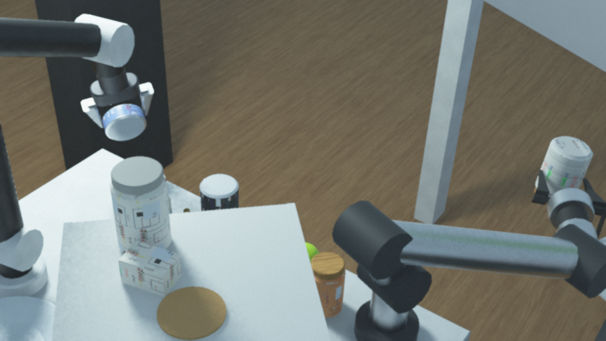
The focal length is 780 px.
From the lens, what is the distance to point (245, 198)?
2.934 metres

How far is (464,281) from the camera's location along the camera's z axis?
2625mm

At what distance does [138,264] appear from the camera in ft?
3.307

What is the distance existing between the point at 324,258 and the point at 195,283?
0.355 metres

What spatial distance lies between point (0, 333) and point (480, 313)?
1.616 meters

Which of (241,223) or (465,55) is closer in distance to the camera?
(241,223)

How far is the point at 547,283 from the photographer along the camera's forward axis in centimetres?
262.8

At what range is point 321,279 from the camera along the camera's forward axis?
1.325 m

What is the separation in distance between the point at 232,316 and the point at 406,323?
0.432 metres

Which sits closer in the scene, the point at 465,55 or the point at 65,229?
the point at 65,229

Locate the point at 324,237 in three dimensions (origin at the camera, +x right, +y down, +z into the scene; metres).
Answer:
(0.078, 0.239, 2.773)

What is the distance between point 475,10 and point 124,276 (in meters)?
1.666

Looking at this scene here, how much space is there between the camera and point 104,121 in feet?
5.228

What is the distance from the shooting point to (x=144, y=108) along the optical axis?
5.206 ft

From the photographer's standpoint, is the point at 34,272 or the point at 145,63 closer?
the point at 34,272

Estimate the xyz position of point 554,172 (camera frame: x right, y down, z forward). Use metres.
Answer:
(0.463, 0.003, 1.439)

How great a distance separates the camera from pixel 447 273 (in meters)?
2.653
